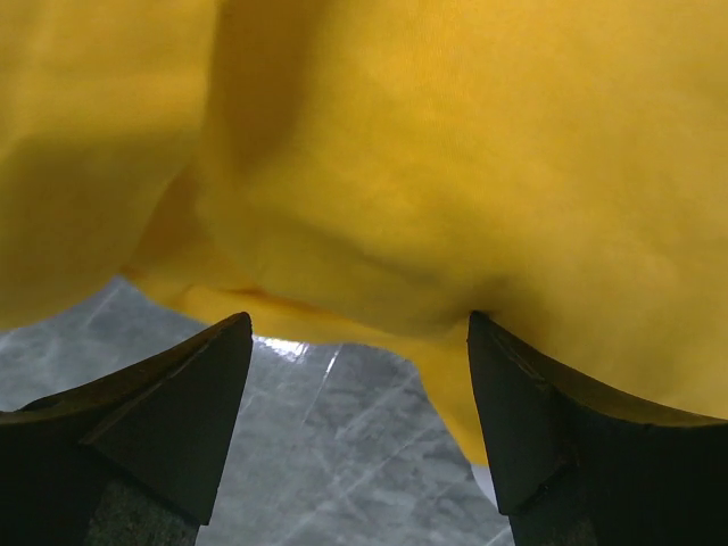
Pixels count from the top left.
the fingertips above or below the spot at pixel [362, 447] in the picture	Above.
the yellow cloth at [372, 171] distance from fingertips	5 centimeters.
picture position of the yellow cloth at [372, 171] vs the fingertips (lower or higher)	Higher.
